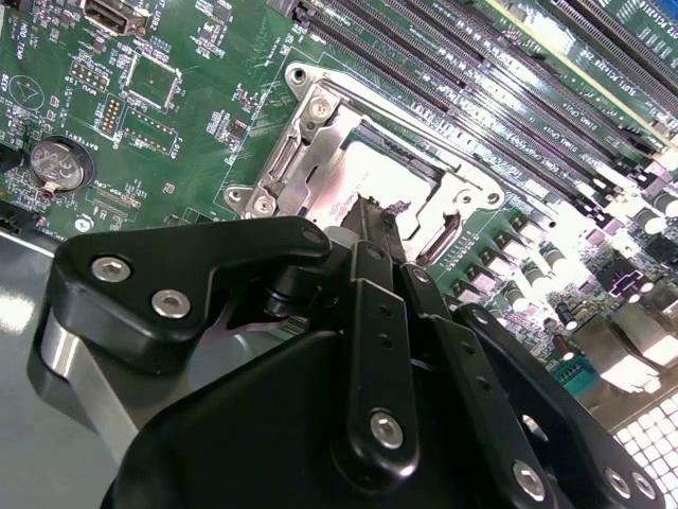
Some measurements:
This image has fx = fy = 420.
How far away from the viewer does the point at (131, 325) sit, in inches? 2.6 in
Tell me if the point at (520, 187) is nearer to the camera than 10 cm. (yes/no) No
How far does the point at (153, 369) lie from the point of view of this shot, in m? 0.071 m
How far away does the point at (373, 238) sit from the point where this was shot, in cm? 13.5 cm
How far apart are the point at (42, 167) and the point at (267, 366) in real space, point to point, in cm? 14.9 cm
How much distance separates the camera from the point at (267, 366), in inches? 2.9 in
